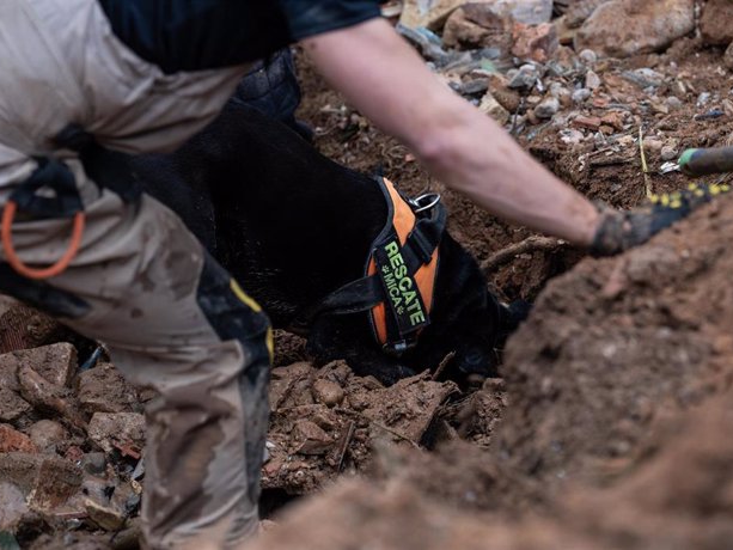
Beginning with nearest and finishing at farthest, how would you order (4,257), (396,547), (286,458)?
(396,547), (4,257), (286,458)

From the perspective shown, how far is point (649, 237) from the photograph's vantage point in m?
5.15

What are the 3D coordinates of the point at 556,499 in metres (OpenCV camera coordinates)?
(0.33, 0.39, 3.90)

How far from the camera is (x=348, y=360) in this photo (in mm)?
8461

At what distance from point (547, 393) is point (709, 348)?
360 mm

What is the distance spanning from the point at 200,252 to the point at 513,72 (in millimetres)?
5666

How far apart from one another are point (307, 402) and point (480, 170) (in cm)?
330

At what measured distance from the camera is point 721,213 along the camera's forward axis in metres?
5.12

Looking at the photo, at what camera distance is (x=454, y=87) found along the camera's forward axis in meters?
11.1

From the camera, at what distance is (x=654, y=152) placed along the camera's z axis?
9371 mm

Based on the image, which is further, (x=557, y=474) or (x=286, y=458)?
(x=286, y=458)

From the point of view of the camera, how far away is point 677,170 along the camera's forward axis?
906 centimetres

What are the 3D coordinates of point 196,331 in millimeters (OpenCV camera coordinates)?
(-424, 142, 5537)

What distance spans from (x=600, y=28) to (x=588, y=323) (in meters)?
6.94

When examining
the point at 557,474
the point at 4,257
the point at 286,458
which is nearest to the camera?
the point at 557,474

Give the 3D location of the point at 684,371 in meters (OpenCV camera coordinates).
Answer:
(0.63, 0.19, 4.38)

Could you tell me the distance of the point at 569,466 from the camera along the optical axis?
423cm

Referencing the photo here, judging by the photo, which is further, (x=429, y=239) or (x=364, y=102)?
(x=429, y=239)

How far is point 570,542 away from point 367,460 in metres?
4.43

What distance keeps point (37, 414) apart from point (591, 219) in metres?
3.83

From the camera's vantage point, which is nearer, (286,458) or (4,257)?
(4,257)

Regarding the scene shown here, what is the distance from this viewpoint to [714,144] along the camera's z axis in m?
9.11

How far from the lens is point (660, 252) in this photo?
4873mm
